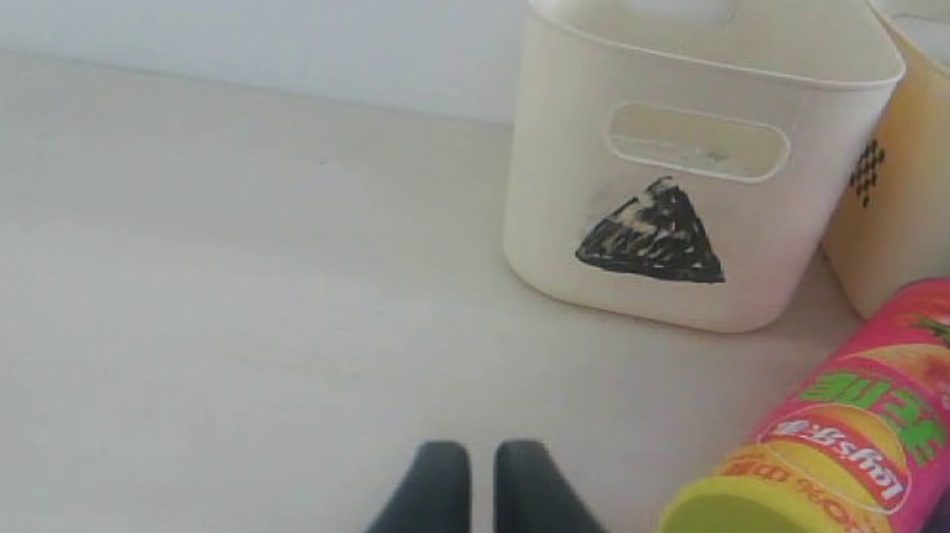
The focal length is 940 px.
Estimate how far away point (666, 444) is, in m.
0.41
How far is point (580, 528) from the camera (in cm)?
9.2
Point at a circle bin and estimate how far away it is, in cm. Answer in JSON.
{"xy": [708, 85], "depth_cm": 39.7}
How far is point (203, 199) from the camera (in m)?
0.52
